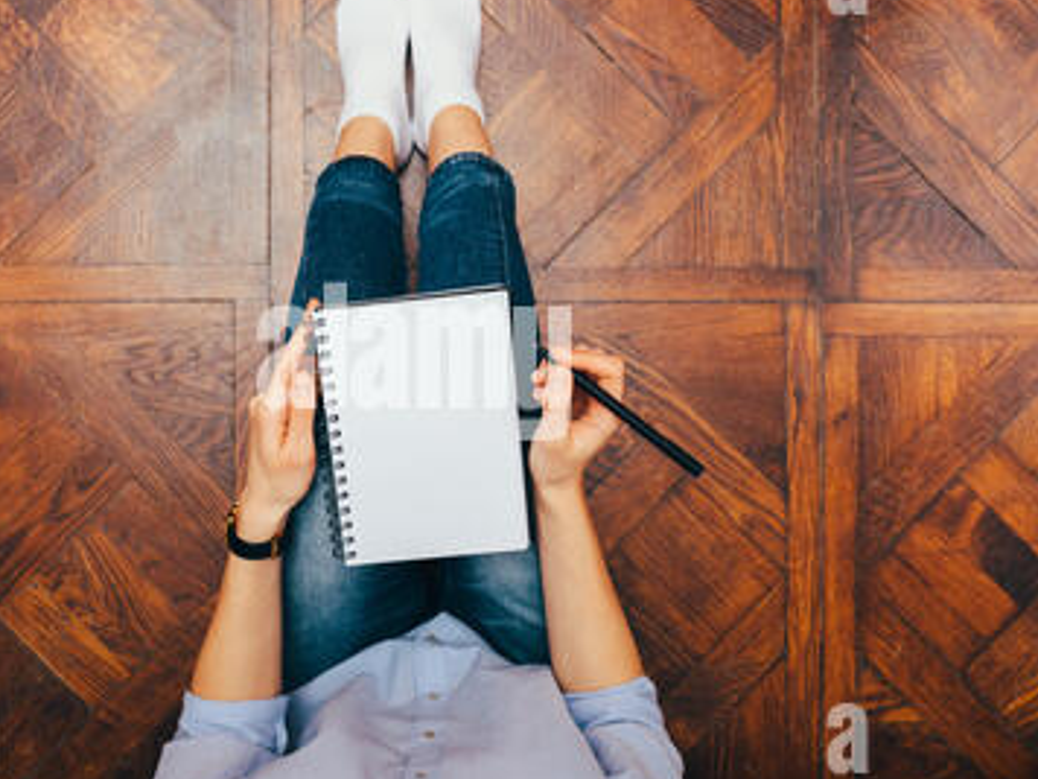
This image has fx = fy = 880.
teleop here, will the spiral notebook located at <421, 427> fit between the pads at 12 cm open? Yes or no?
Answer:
No.
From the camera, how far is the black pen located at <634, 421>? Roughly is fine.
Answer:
About 70 cm.
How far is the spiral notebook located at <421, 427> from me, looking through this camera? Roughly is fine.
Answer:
About 74 cm.
